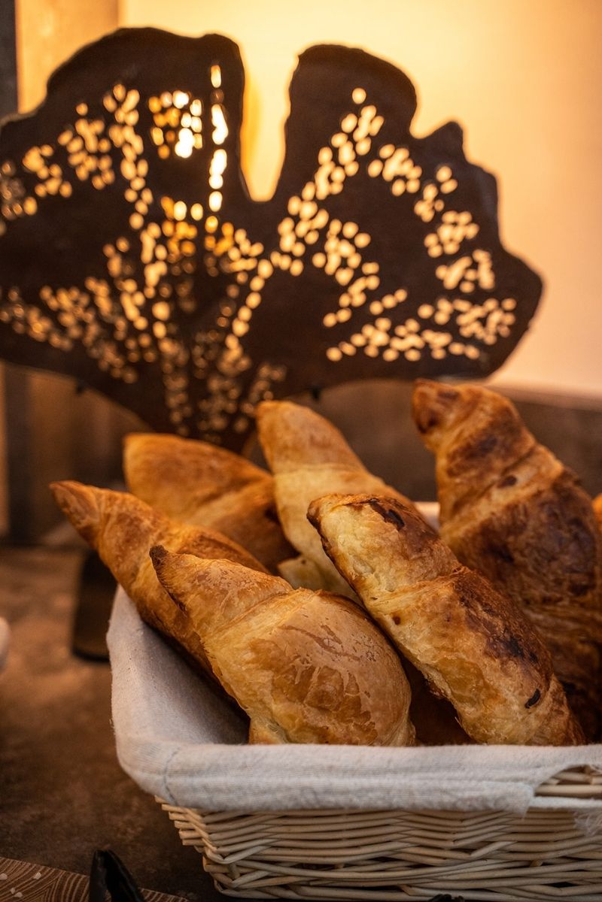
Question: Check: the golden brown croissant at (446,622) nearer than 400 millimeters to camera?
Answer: no

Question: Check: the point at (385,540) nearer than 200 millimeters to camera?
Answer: no

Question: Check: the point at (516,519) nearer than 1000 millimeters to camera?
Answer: yes

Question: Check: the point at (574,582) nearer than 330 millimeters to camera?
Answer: no

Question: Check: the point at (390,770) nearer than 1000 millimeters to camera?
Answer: yes

